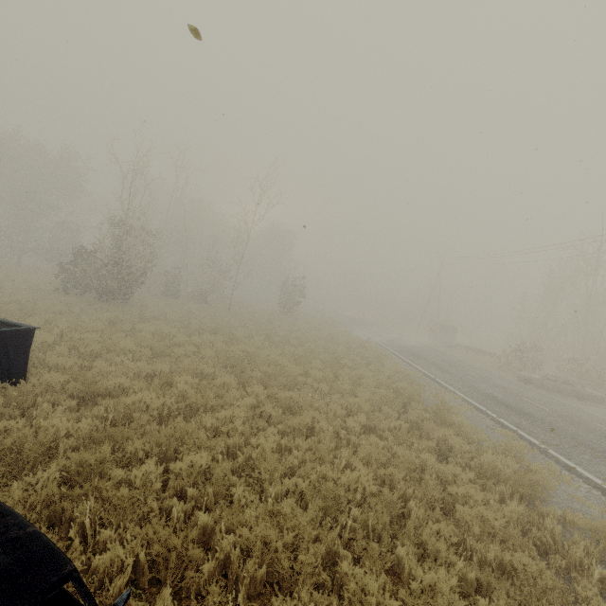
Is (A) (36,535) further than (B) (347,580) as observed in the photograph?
No

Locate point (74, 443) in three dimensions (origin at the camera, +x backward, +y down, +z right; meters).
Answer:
(-5.25, 2.44, -3.96)

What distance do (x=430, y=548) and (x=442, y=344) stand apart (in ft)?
112

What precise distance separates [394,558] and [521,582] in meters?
1.79

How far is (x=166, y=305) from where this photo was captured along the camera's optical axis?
2264cm

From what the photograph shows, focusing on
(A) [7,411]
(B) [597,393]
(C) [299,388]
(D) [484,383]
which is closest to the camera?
(A) [7,411]

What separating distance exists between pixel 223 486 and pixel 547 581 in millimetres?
4710

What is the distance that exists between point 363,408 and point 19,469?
24.8 feet

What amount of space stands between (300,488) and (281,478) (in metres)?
0.36

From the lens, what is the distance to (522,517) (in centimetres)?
530

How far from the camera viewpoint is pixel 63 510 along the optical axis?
421 cm

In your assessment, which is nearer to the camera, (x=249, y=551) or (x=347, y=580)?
(x=347, y=580)

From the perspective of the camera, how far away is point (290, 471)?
6039 millimetres

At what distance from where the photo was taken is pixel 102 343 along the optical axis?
1055 cm

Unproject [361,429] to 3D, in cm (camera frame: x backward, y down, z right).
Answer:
(-798, 333, 153)

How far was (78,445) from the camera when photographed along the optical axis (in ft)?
17.4

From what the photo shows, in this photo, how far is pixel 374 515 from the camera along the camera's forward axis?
4707mm

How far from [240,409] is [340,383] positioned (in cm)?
556

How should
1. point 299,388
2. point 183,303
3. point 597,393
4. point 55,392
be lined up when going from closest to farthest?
point 55,392
point 299,388
point 597,393
point 183,303

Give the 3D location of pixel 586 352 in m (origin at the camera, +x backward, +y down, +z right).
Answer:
(-24.31, 3.99, 22.75)

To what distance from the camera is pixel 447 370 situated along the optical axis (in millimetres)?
18438

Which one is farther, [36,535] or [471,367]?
[471,367]
